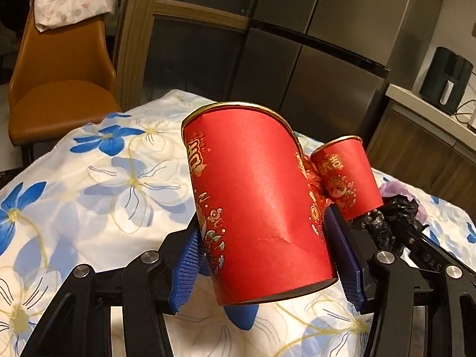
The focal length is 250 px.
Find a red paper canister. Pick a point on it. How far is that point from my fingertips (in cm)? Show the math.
Where the fingertips would meet: at (267, 213), depth: about 13.1 cm
Red paper canister: at (258, 214), depth: about 8.3 cm
Ahead = object depth - fingertip depth = 8.3 - 13.1 = -4.8 cm
Right of the fingertips: about -0.3 cm
Down from the fingertips: about -1.2 cm
Straight-line distance = sqrt(ahead^2 + right^2 + down^2) = sqrt((-4.8)^2 + (-0.3)^2 + (-1.2)^2) = 5.0 cm
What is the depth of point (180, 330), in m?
0.12
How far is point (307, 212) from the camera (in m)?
0.09
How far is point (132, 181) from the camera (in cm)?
22.2
